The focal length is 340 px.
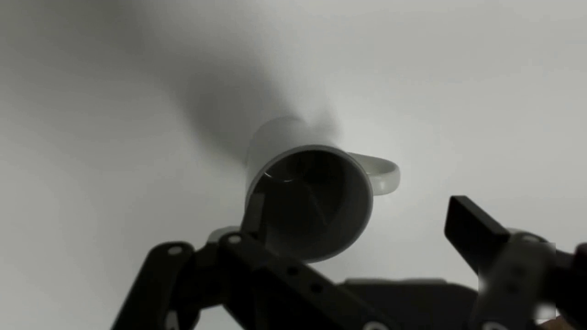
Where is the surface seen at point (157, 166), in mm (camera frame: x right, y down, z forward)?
(-130, 0, 317)

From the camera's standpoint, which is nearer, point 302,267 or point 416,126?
point 302,267

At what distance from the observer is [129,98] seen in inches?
11.52

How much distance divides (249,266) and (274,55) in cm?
24.1

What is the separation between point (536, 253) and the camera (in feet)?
0.35

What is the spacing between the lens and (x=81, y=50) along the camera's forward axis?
274 mm

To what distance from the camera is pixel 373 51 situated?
0.32 metres

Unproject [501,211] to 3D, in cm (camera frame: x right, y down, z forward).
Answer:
(25.0, 5.4, 41.0)

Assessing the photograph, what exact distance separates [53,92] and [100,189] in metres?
0.09

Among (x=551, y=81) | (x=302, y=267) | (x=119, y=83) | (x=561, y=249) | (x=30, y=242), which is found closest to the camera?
(x=302, y=267)

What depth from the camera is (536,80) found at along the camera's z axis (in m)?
0.36

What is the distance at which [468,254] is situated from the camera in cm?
14.0

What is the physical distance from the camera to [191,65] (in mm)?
292

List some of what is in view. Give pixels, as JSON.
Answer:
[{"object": "handle", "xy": [386, 182]}]

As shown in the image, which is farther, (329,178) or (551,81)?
(551,81)

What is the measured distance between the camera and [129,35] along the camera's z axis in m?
0.28

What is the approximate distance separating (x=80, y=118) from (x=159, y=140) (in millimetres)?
66

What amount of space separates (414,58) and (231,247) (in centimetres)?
28.5
